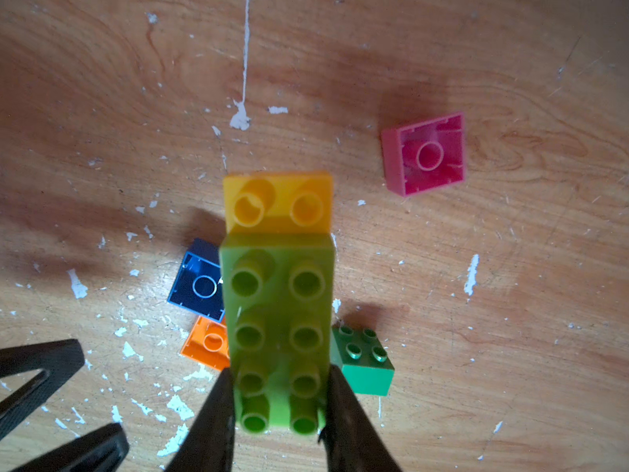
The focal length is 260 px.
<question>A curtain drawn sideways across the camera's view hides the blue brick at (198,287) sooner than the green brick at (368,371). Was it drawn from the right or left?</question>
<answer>left</answer>
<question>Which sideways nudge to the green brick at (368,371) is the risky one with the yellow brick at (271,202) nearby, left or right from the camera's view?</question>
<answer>left</answer>
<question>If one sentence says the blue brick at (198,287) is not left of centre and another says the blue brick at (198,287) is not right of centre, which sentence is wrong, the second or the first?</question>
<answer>the first</answer>
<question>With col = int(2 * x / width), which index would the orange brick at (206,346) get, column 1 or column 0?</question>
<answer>column 0</answer>
